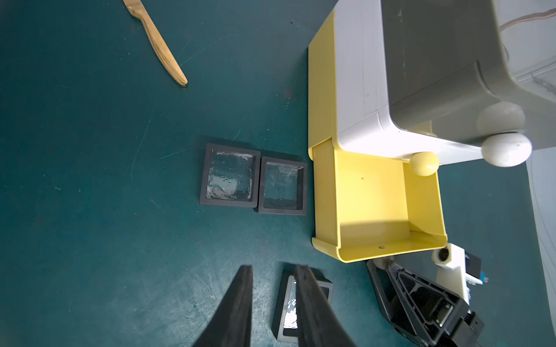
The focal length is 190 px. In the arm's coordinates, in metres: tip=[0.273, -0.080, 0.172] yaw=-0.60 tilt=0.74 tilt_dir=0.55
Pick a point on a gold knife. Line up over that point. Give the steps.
Gold knife: pixel (163, 52)
Where the gripper would land: (231, 237)
Error right in the picture: about -0.094 m
Error up in the picture: about 0.215 m
Picture right, in the arm's axes = (cos(yaw), sin(yaw)) = (cos(-0.60), sin(-0.60)) = (0.825, -0.565)
Picture up, in the arm's axes = (-sin(yaw), cos(yaw)) = (0.565, 0.825)
Move = error right * picture right + error up * picture up = -0.094 * (0.825, -0.565) + 0.215 * (0.565, 0.825) = (0.044, 0.230) m
New position = tip + move = (0.273, -0.080) + (0.044, 0.230) = (0.317, 0.150) m
Length of the move = sqrt(0.044^2 + 0.230^2) = 0.234 m
Lined up before the move (within 0.02 m)? 0.234 >= 0.02, so no
